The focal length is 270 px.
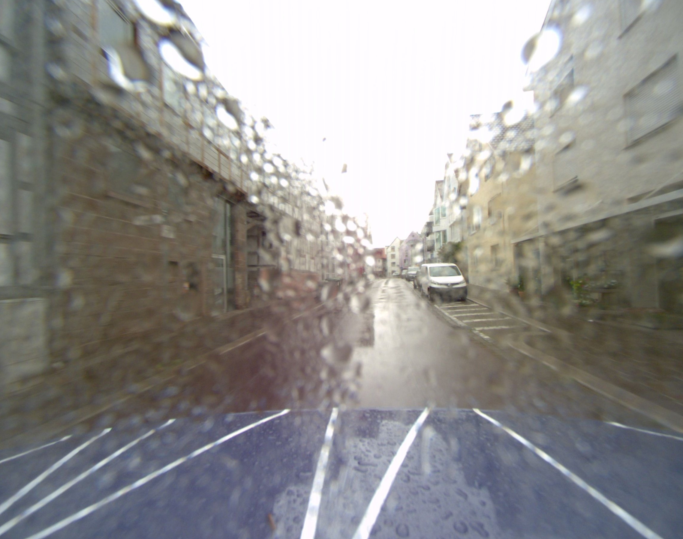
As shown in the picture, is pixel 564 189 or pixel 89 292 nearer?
pixel 89 292

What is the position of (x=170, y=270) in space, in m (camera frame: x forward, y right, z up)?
(7.12, -4.53, -0.03)

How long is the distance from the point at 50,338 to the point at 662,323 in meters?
11.6

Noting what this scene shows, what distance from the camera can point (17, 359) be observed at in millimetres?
3505

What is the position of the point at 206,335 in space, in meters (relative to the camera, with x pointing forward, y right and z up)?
(7.18, -3.61, -1.77)

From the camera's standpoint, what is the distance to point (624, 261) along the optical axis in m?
7.02

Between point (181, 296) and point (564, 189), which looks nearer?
point (181, 296)

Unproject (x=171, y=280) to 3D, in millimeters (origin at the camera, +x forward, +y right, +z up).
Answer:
(7123, -4519, -302)

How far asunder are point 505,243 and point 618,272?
810 cm

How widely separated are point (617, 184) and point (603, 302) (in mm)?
3170

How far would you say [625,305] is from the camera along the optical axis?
23.0ft

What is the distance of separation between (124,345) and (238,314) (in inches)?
192

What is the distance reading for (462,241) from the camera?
3037 centimetres

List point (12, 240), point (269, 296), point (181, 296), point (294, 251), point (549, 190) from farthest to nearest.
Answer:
point (294, 251), point (269, 296), point (549, 190), point (181, 296), point (12, 240)

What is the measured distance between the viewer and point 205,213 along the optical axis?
8523mm

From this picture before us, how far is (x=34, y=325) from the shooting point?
3672mm

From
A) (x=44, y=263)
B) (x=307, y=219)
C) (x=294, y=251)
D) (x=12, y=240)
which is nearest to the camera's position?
(x=12, y=240)

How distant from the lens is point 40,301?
4.05m

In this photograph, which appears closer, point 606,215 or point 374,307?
point 606,215

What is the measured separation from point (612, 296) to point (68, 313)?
11.6 m

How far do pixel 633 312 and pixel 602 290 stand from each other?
2.55ft

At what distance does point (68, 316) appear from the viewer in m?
4.59

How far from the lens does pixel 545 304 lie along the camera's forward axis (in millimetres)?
10146
